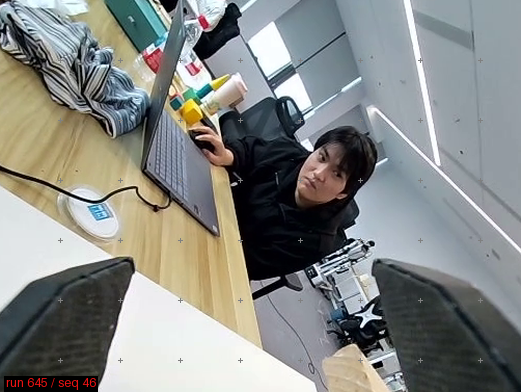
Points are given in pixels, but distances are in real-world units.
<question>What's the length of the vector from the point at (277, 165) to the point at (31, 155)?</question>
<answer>Around 81.4 centimetres</answer>
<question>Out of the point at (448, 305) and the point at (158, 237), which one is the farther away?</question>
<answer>The point at (158, 237)</answer>
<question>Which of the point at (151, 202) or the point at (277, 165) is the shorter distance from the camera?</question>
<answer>The point at (151, 202)</answer>
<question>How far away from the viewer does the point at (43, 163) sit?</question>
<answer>Around 39.3 centimetres</answer>
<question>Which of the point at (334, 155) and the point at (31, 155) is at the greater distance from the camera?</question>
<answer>The point at (334, 155)</answer>
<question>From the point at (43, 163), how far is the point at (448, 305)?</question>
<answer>Around 45.7 centimetres</answer>
